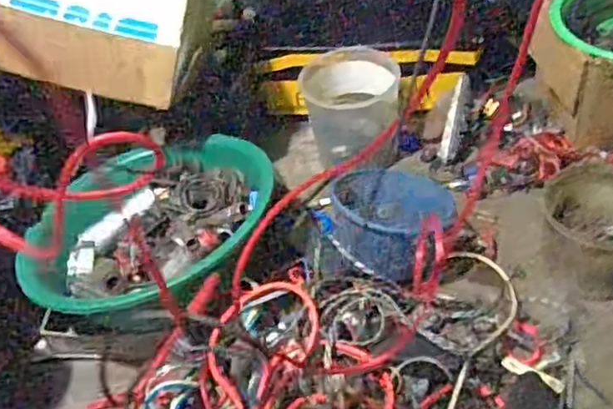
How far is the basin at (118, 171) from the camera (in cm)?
95.8
